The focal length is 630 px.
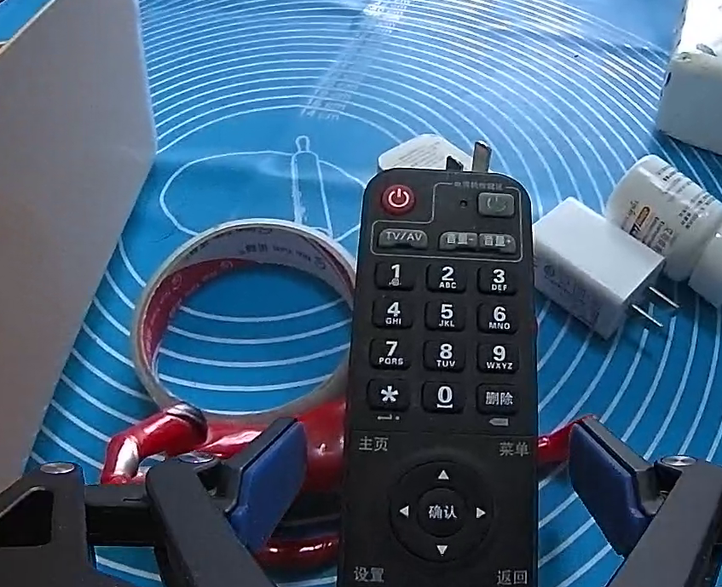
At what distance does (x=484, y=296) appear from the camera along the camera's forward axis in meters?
0.164

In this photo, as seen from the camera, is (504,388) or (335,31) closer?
(504,388)

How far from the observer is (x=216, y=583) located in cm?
6.6

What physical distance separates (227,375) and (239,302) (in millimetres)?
31

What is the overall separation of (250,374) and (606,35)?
316mm

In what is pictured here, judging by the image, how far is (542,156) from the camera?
0.935ft

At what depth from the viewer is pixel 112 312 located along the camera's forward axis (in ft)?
0.755

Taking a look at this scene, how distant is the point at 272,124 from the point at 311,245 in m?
0.101

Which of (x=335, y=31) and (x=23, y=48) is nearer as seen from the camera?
(x=23, y=48)

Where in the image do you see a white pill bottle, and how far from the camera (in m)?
(684,220), 0.209 m

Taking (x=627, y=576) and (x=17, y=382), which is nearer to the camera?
(x=627, y=576)

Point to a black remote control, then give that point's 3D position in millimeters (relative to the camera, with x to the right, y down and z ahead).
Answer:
[441, 369], at (20, 19, 157)

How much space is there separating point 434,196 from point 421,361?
0.048 m

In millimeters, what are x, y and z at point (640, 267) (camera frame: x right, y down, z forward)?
(97, -9, 208)

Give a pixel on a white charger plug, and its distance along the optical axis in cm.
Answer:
(599, 279), 20.5 cm

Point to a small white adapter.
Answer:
[429, 153]

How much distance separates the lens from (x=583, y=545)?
0.169 metres

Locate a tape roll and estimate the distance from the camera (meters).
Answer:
[245, 318], 0.227 meters

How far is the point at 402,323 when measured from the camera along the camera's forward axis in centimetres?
16.2

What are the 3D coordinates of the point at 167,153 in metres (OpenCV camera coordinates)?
(-0.094, -0.066, 0.291)

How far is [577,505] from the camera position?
17.7cm

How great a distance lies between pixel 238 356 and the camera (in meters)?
0.216
